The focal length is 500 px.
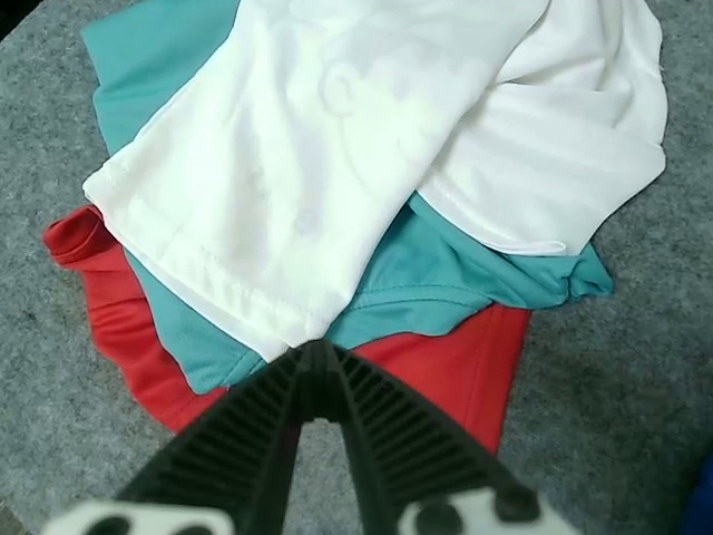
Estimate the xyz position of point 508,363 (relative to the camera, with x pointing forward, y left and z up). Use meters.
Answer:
(0.252, -0.077, -0.047)

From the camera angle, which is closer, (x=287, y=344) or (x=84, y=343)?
(x=287, y=344)

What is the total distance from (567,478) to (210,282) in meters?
0.193

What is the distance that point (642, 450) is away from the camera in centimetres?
23.8

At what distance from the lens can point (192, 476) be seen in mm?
83

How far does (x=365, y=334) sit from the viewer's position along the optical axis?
25.9 cm

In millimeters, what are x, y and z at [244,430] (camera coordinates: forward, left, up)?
(95, 21, -30)

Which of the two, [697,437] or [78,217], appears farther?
[78,217]

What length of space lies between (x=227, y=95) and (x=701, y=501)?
295 mm

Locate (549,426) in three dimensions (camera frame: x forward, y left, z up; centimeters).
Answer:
(24.6, -9.5, -7.6)

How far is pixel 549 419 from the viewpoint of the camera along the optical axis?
9.69 inches

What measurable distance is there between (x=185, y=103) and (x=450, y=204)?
14.4 centimetres

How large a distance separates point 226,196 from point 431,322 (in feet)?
0.390

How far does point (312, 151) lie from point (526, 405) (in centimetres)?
16.5

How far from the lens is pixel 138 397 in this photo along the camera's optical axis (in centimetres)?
26.7

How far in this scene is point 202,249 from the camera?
0.239m

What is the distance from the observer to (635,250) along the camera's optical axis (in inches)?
10.20

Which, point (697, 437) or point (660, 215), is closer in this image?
point (697, 437)

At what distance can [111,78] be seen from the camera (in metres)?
0.288

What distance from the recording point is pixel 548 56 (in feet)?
0.799

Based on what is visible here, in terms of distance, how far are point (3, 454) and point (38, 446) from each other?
21 millimetres
